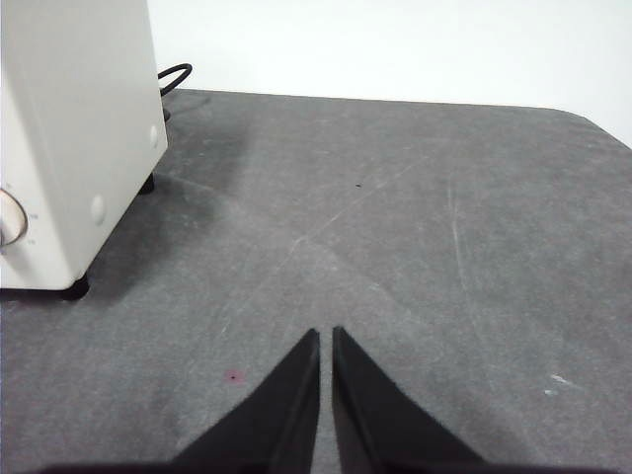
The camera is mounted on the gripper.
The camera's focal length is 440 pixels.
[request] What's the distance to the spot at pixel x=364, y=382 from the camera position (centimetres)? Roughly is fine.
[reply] 9 centimeters
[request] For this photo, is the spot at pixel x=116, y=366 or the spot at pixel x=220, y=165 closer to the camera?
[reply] the spot at pixel x=116, y=366
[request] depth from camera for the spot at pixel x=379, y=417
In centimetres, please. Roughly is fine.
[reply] 8 centimeters
